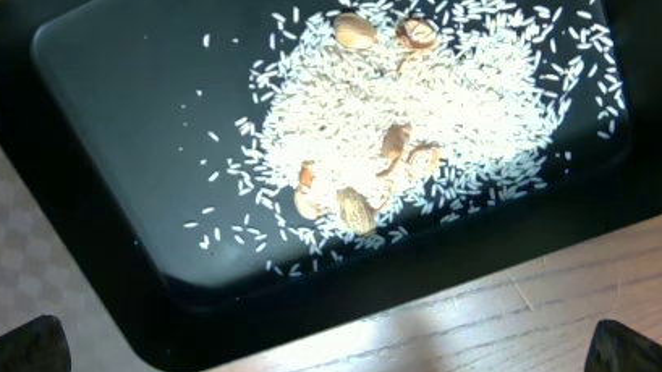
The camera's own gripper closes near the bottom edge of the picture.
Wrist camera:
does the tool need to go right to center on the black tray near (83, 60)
Nope
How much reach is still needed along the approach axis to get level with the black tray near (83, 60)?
For the fingertips to be even with the black tray near (83, 60), the arm must advance 6.8 in.
